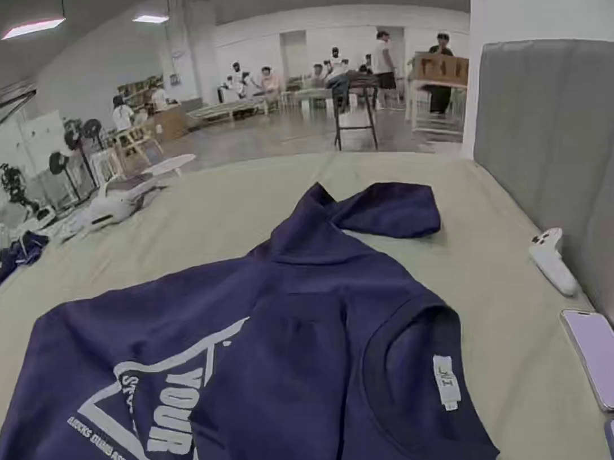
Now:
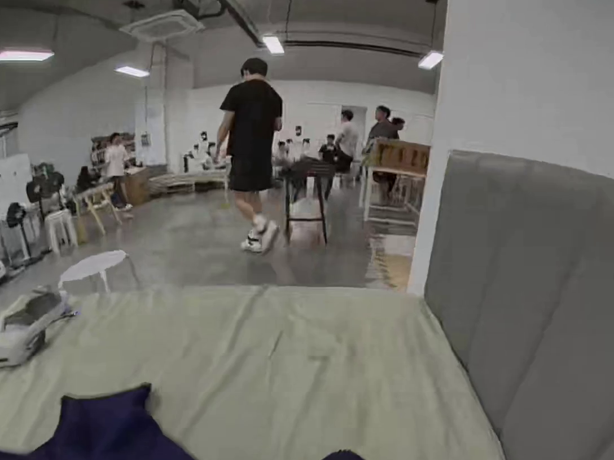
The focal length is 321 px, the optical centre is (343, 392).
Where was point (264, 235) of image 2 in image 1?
[314, 146]
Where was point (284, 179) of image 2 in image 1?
[328, 96]
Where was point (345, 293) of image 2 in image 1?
[405, 156]
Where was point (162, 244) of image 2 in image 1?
[212, 165]
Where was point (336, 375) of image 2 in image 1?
hidden
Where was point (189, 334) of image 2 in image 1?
[279, 179]
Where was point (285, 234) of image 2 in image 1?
[335, 144]
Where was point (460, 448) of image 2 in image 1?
[507, 230]
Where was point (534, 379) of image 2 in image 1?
[553, 167]
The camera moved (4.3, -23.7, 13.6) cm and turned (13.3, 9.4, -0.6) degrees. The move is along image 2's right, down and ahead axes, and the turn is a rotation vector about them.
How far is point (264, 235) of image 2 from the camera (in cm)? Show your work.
In image 1: (314, 146)
Lens distortion: too large to triangulate
Estimated depth ≈ 247.0 cm
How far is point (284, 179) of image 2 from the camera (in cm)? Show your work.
In image 1: (328, 96)
Lens distortion: too large to triangulate
Estimated depth ≈ 229.2 cm
